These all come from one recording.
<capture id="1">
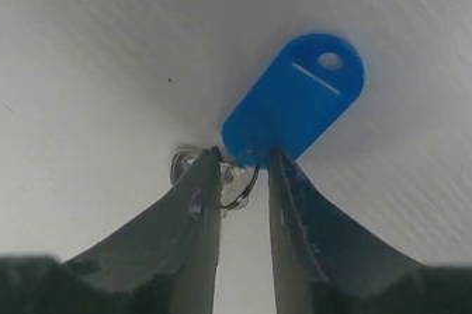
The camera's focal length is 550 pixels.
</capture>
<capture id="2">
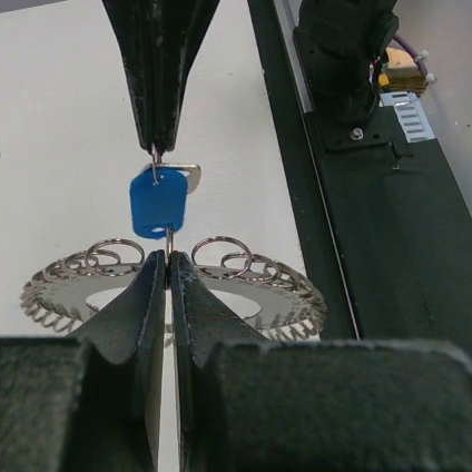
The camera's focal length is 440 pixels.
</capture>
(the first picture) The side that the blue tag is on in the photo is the right.
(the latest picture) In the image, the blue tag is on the left.
